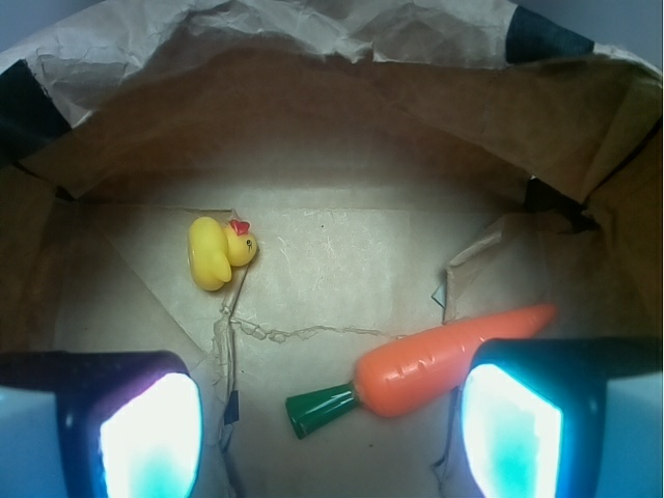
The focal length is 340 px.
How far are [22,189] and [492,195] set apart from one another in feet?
0.69

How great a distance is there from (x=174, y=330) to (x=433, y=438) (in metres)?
0.13

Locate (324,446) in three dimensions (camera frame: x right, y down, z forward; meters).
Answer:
(0.004, 0.085, 0.148)

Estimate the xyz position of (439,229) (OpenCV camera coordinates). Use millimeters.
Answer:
(62, -12, 171)

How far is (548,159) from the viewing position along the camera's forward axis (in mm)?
112

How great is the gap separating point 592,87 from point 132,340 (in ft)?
0.63

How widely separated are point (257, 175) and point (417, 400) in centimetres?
12.8

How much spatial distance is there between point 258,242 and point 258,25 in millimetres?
96

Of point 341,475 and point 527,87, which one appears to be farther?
point 341,475

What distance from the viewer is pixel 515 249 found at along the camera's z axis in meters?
0.17

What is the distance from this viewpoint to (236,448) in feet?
0.48

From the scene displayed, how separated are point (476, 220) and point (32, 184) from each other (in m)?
0.20

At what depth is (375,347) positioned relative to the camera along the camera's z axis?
0.16 meters

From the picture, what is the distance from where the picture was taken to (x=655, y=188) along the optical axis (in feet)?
0.28

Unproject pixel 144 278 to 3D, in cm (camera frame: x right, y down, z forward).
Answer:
(-8.3, 1.2, 16.4)

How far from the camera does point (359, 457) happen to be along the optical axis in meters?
0.15

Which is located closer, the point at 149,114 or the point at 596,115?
the point at 596,115

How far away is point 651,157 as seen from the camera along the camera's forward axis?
0.08 m

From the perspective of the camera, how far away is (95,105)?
9.5 cm

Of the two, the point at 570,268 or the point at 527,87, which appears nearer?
the point at 527,87

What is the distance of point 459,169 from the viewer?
17.0cm
